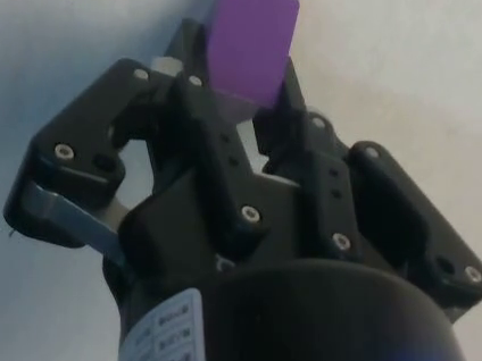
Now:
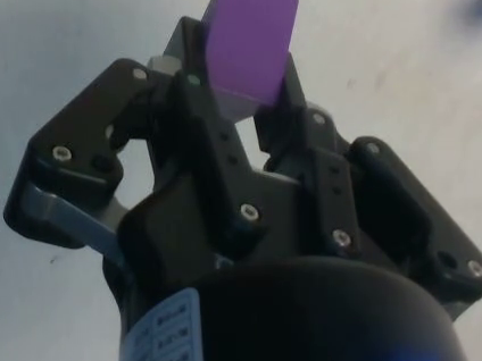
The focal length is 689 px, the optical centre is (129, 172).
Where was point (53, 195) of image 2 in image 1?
moved
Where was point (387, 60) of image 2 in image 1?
out of view
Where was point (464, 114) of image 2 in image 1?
out of view
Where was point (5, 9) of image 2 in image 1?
out of view
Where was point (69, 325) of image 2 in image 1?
[33, 324]
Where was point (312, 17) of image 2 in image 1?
out of view
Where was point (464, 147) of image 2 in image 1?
out of view
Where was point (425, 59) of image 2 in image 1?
out of view
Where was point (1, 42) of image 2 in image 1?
out of view
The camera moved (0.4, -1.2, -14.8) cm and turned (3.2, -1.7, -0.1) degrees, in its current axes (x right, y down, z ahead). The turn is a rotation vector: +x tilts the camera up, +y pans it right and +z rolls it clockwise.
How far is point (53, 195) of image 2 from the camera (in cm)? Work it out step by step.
Same point in image 1: it moved, so can't triangulate
Depth: about 15.3 cm
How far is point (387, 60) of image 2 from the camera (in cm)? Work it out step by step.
Same point in image 1: out of view, so can't triangulate
Depth: about 39.3 cm
